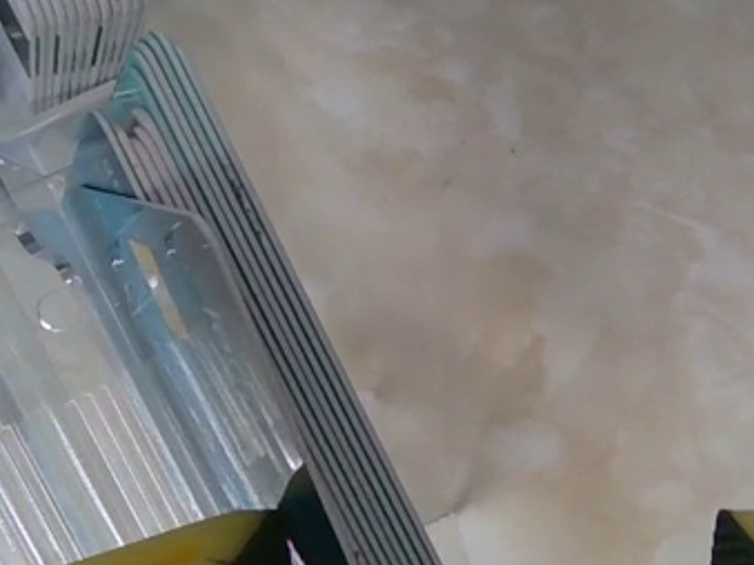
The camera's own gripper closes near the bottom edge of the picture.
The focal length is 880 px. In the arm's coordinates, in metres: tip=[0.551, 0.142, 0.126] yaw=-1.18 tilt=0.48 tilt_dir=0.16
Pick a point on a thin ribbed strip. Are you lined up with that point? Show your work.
Thin ribbed strip: at (310, 403)
Spot straight below the gripper: (444, 384)
Gap right in the picture: about -0.020 m
Gap up in the picture: about 0.017 m (measured in the arm's xy plane; from this camera angle, the point appears below the landing spot)
Picture right, in the arm's axes = (cos(yaw), sin(yaw)) = (cos(-1.18), sin(-1.18)) = (0.381, -0.925)
Picture up, in the arm's axes = (-sin(yaw), cos(yaw)) = (0.925, 0.381)
Move = gap right * picture right + gap up * picture up = -0.020 * (0.381, -0.925) + 0.017 * (0.925, 0.381) = (0.008, 0.025) m
New position = tip + move = (0.551, 0.142) + (0.008, 0.025) = (0.559, 0.167) m
Length of the move = sqrt(0.008^2 + 0.025^2) = 0.026 m
Lined up (within 0.02 m)? 0.026 >= 0.02, so no
